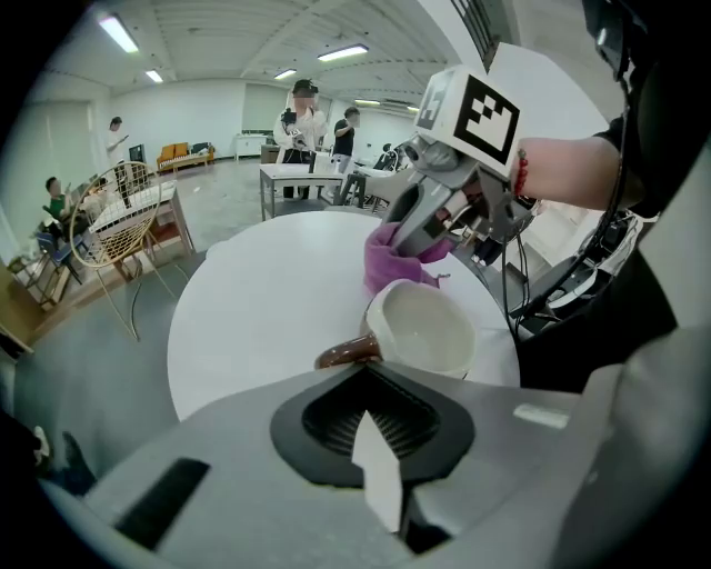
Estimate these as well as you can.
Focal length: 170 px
[request] Give the depth of the spot at pixel <299, 182> relative to the camera. Give it in feet. Use a full sentence.
[reply] Measured from the camera, the spot at pixel <299, 182> is 3.9 feet away.
[request] How far off is the spot at pixel <232, 189> from whoever took this picture (feet)? Use a full sentence.
[reply] The photo places the spot at pixel <232, 189> at a depth of 7.6 feet.
[request] Is the spot at pixel <358, 266> farther from the camera than the spot at pixel <324, 176>, or is it the other way around? Use a full sentence.
[reply] Measured from the camera, the farther of the spot at pixel <358, 266> and the spot at pixel <324, 176> is the spot at pixel <324, 176>.
[request] What's the distance to the spot at pixel <378, 183> from the camera position (feet)? Use a full sentence.
[reply] The spot at pixel <378, 183> lies at roughly 3.0 feet from the camera.
[request] how far away is the spot at pixel <306, 182> from the camera in this shot
Give it in feet. Use a full sentence.
[reply] The distance from the camera to the spot at pixel <306, 182> is 4.0 feet.
[request] What is the true 3D distance from the spot at pixel <324, 176> to the spot at pixel <232, 189> (feet)? Use a full sentence.
[reply] Taking depth into account, the spot at pixel <324, 176> and the spot at pixel <232, 189> are 7.6 feet apart.
[request] Distance of the spot at pixel <378, 183> relative to the spot at pixel <334, 171> (feet)? Use a full sentence.
[reply] The spot at pixel <334, 171> and the spot at pixel <378, 183> sit about 2.3 feet from each other.
